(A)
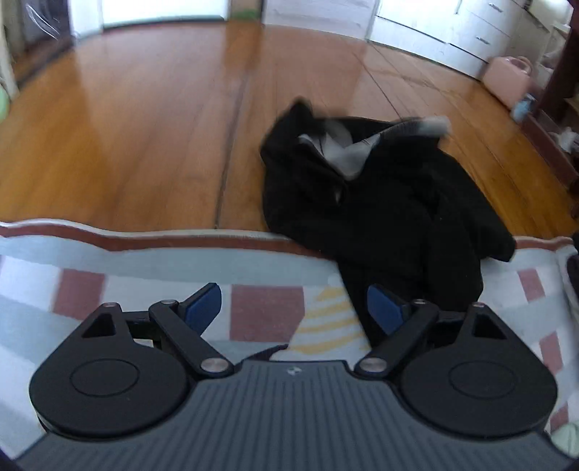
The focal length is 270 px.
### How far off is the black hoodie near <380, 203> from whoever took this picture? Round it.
29 cm.

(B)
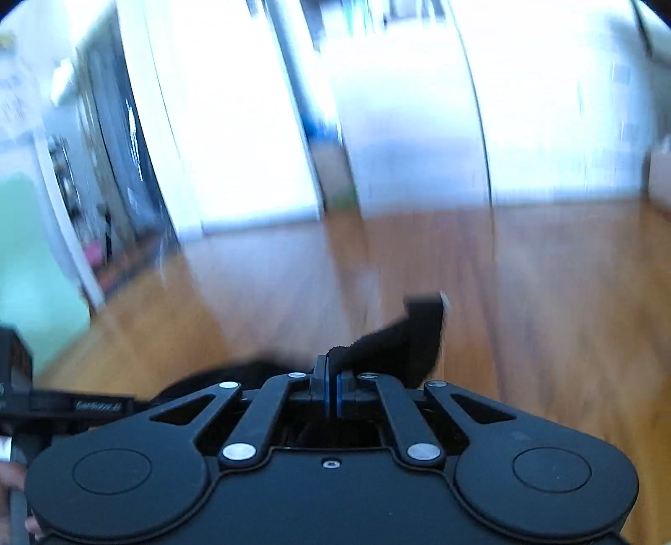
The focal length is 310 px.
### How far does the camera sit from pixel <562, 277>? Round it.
45 cm.

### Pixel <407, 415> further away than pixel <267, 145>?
No.

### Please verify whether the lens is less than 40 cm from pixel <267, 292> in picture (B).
No.

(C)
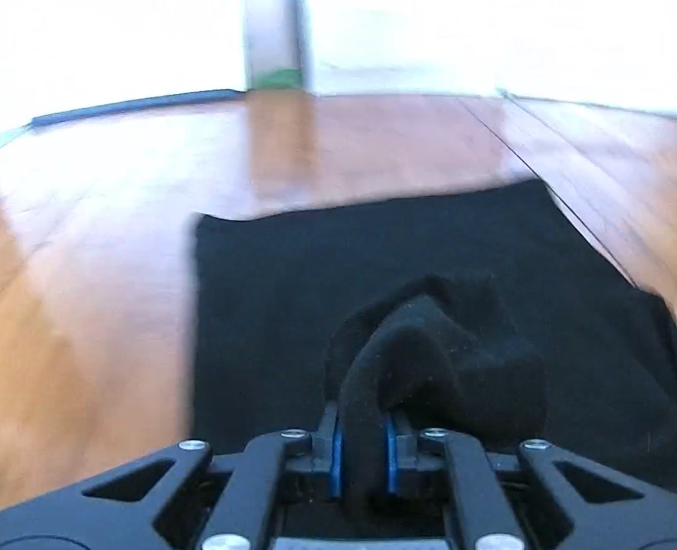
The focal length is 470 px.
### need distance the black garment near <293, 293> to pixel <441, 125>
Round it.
50 cm.

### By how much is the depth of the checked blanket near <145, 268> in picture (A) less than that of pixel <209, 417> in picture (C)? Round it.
4 cm.

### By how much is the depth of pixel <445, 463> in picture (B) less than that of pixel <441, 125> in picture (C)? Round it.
70 cm.

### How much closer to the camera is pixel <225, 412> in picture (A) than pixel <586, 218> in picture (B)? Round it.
57 cm.

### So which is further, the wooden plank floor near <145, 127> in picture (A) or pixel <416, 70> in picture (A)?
Pixel <416, 70> in picture (A).

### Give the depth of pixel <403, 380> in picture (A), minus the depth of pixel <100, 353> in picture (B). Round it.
-59 cm.

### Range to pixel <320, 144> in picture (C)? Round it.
69 cm.

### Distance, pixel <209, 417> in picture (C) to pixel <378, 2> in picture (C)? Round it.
92 cm.

